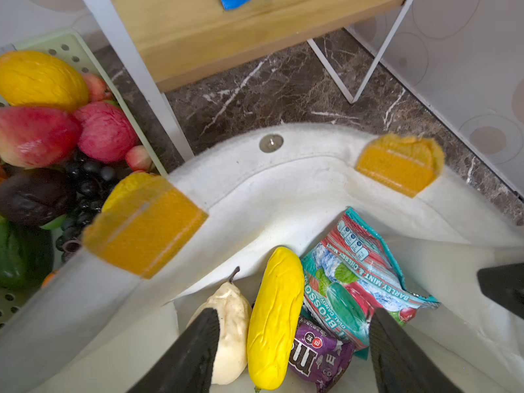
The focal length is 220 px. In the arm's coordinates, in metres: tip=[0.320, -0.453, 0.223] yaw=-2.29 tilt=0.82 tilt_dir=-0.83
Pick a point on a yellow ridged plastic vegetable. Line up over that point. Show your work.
Yellow ridged plastic vegetable: at (274, 340)
Spot straight below the gripper: (275, 301)
Error right in the image ≈ -0.001 m
Error up in the image ≈ -0.031 m
Image right, in the arm's axes = (cos(yaw), sin(yaw)) = (cos(-2.29), sin(-2.29)) = (-0.659, -0.752)
Image up, in the arm's axes = (-sin(yaw), cos(yaw)) = (0.752, -0.659)
Move = error right × image right + error up × image up = -0.001 × (-0.659, -0.752) + (-0.031) × (0.752, -0.659) = (-0.023, 0.021) m
Goal = tip + move = (0.320, -0.453) + (-0.023, 0.021) = (0.297, -0.432) m
Distance to move = √((-0.023)² + 0.021²) = 0.031 m
Lined up before moving (within 0.02 m)? 0.031 ≥ 0.02, so no
